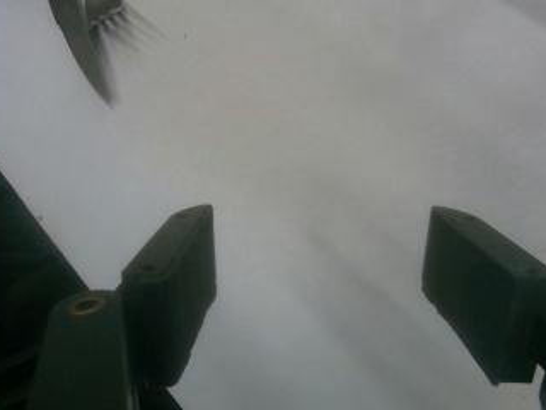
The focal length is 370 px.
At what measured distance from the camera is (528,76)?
0.166 metres

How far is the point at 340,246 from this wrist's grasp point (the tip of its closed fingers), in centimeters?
5.4

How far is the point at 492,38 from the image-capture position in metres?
0.174

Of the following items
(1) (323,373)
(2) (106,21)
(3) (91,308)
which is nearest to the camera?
(3) (91,308)

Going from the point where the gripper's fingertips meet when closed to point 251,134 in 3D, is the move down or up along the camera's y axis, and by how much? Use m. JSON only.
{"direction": "up", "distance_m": 0.044}

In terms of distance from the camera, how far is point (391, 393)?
14.3 centimetres

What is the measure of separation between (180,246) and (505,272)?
0.065m

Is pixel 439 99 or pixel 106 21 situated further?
pixel 106 21

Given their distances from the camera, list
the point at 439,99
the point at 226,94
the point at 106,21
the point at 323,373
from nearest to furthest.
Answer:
1. the point at 323,373
2. the point at 439,99
3. the point at 226,94
4. the point at 106,21

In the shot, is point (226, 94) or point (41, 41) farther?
point (41, 41)

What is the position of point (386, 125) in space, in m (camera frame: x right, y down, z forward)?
(0.054, -0.037, 0.173)

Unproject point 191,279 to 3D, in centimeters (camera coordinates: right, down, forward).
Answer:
(-1.8, 1.6, 8.2)

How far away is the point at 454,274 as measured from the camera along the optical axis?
8.5cm

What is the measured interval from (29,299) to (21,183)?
0.256ft

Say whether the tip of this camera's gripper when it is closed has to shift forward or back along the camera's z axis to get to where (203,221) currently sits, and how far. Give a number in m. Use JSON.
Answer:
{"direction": "back", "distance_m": 0.019}

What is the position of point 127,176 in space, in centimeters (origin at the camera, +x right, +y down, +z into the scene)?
(-7.4, -1.4, 19.1)

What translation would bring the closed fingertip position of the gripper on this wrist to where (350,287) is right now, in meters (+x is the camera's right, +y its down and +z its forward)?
(0.020, 0.027, 0.045)

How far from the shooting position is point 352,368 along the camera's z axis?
5.85 inches

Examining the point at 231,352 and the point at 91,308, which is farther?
the point at 231,352

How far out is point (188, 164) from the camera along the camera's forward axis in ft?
0.612

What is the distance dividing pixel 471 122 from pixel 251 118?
0.341 feet

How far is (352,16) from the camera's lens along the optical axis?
19.2cm

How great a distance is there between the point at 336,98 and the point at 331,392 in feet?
0.434

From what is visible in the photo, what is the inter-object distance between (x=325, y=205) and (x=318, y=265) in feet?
0.089

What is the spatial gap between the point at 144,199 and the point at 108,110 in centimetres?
5.8

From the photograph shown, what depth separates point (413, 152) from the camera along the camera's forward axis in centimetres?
16.7

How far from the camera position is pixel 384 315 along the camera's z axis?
0.152 metres
